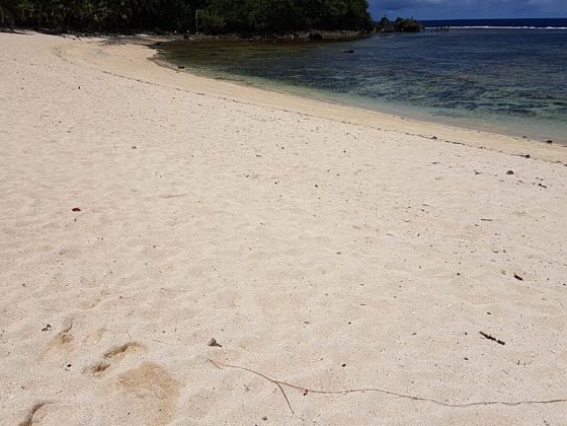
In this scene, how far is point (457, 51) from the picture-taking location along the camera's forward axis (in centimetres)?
4666

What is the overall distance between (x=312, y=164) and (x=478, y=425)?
5229 millimetres

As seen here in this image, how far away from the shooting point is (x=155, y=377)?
9.03 feet

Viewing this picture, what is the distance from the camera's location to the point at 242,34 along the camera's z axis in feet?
213

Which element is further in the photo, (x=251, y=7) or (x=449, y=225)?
(x=251, y=7)

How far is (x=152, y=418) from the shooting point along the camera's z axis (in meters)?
2.47

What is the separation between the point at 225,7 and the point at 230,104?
57.1m

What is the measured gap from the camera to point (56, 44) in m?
34.1

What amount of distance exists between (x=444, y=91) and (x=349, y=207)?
16991mm

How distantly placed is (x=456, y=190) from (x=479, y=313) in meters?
3.26

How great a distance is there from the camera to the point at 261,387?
2720 millimetres

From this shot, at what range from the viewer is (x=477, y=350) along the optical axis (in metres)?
3.13

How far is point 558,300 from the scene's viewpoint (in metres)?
3.81

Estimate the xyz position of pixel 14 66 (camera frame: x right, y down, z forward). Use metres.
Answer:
(-9.30, -5.09, 15.91)

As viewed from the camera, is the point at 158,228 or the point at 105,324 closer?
the point at 105,324

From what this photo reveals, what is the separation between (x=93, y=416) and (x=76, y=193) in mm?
3305

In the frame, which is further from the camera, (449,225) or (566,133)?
(566,133)

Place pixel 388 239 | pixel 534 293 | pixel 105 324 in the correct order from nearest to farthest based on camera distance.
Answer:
1. pixel 105 324
2. pixel 534 293
3. pixel 388 239

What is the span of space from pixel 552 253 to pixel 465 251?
97cm

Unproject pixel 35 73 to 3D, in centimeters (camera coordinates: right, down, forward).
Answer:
(-793, -448, 1471)

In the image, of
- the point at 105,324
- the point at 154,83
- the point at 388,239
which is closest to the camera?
the point at 105,324

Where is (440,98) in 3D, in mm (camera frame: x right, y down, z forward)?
(6537, -4730, 18504)

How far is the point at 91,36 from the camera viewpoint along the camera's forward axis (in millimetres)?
49065
